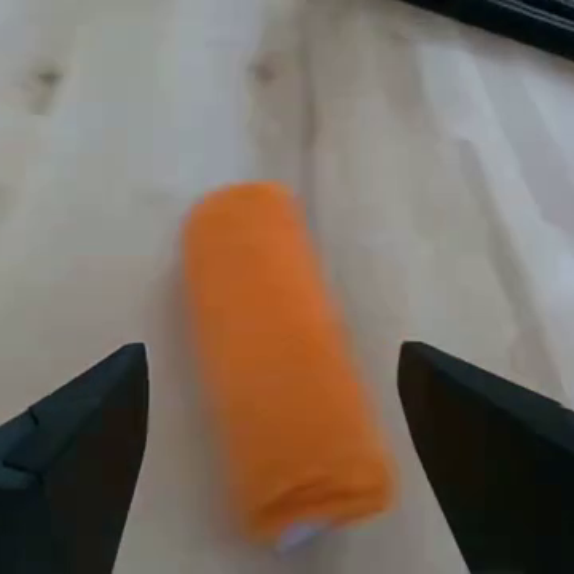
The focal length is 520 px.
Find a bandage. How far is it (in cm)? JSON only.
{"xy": [281, 359], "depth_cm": 14.2}
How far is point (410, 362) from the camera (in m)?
0.10
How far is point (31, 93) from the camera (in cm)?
22.9
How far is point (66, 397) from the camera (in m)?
0.08
